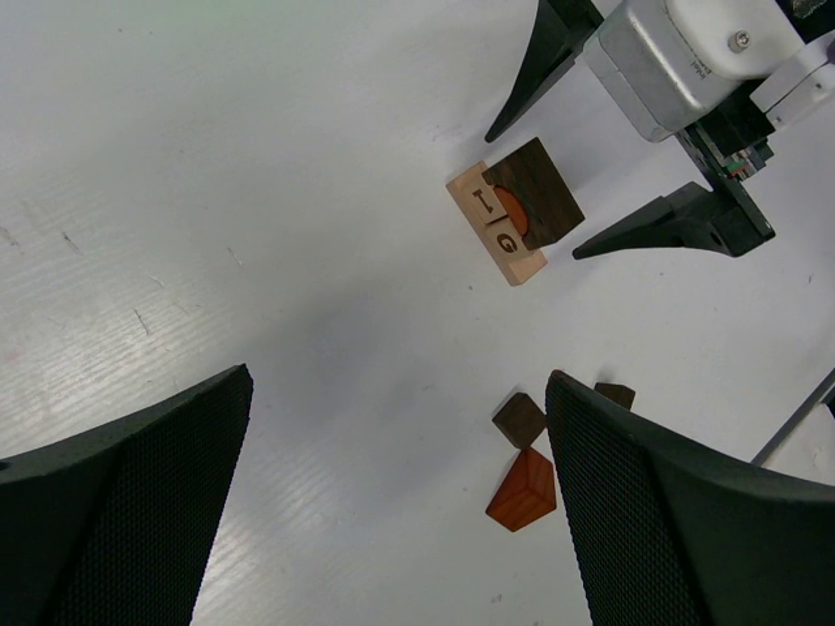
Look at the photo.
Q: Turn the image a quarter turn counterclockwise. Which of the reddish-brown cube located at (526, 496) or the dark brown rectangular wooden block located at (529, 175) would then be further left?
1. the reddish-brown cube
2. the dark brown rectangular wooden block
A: 2
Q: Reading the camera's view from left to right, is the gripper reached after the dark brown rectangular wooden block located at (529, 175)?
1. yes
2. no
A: 2
